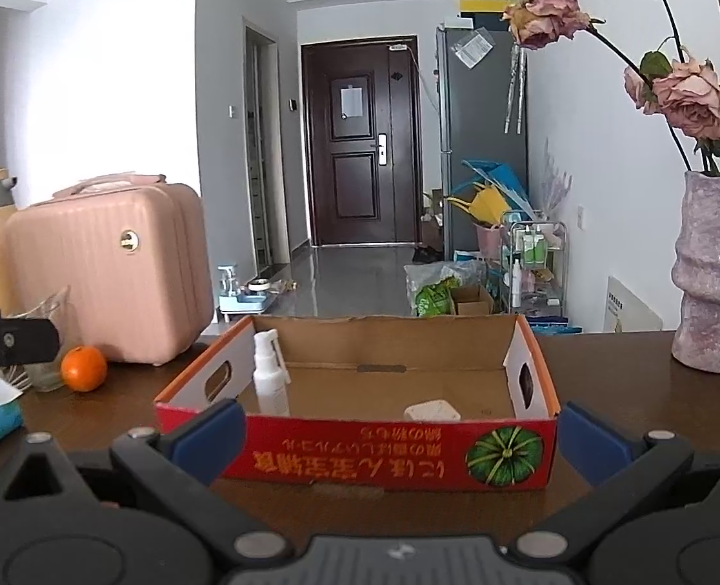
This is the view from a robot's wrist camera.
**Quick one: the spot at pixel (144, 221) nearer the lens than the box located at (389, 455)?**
no

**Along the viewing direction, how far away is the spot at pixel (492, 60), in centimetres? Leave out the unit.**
266.9

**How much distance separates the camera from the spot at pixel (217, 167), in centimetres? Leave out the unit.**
297.3

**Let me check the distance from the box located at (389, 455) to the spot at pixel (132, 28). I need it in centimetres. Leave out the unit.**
314.9

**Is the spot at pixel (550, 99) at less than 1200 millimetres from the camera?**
no

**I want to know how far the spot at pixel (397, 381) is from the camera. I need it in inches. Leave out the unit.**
21.2

